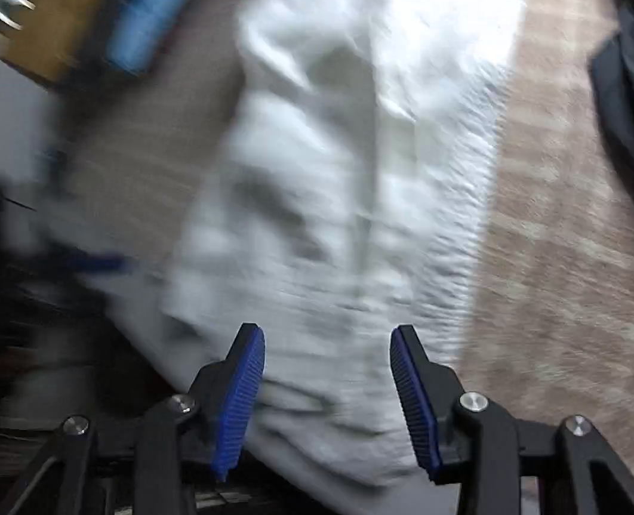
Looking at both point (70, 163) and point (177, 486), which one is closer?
point (177, 486)

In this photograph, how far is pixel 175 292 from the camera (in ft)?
1.07

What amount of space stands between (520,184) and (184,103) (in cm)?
37.9

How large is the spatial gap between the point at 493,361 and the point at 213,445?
163 millimetres

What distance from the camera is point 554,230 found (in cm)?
17.6

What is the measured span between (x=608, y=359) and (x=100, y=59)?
662mm

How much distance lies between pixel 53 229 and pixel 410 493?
2.345 ft

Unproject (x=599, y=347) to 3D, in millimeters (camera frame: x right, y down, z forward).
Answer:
(153, 51, 153)

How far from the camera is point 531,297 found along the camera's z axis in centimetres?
17.7

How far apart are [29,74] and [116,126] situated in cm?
37.3

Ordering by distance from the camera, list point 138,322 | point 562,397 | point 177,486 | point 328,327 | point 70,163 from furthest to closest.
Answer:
1. point 70,163
2. point 138,322
3. point 328,327
4. point 562,397
5. point 177,486

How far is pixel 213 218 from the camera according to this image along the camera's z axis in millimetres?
315

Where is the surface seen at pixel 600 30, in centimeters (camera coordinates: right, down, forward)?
(20.5, -16.1, 16.6)

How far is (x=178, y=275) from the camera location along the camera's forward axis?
1.076 feet

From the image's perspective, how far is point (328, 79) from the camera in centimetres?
25.3

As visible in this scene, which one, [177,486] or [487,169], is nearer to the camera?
[177,486]

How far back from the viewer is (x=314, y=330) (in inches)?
9.16

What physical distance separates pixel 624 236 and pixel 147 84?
0.60 meters

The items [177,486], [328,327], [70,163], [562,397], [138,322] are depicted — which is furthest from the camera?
[70,163]

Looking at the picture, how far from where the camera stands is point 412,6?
0.23 m

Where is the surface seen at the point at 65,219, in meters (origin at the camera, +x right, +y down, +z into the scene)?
(-0.449, -0.062, 0.543)

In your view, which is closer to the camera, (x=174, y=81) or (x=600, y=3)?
(x=600, y=3)

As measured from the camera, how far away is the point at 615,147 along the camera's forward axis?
0.16m
